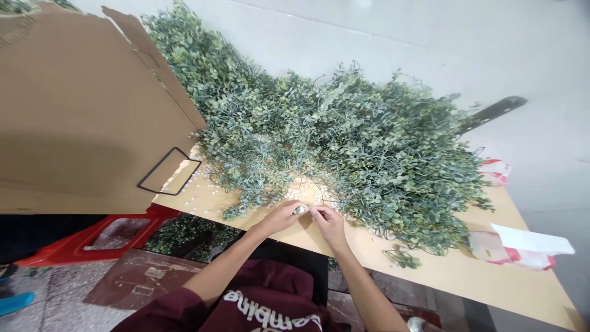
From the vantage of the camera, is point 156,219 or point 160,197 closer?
point 160,197

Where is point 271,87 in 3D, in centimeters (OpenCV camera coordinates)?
(-5.6, -35.2, 49.5)

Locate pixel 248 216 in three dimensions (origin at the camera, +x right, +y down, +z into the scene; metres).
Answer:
(-0.107, 0.178, 0.390)

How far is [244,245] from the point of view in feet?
1.038

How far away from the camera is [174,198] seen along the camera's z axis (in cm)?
40.1

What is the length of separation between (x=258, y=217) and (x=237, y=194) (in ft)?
0.356

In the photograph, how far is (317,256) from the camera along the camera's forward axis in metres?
0.497

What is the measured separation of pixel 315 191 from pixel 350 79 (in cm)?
43.8

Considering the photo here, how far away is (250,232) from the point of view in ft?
1.131

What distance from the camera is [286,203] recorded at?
1.180 ft

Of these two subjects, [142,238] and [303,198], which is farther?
[142,238]

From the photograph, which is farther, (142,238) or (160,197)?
(142,238)

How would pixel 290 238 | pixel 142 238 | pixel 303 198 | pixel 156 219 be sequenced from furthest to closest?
pixel 156 219 > pixel 142 238 > pixel 303 198 > pixel 290 238

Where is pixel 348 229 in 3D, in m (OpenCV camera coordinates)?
(0.168, 0.238, 0.412)

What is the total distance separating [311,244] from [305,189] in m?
0.190

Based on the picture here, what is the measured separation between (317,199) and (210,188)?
0.321 metres

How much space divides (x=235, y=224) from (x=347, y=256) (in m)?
0.283

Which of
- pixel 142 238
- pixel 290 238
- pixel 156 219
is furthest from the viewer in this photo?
pixel 156 219

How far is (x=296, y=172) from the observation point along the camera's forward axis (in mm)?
488

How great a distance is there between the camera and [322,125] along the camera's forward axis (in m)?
0.477

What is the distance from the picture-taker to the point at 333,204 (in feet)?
1.445

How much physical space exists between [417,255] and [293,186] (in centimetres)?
40.5

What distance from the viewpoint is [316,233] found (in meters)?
0.391
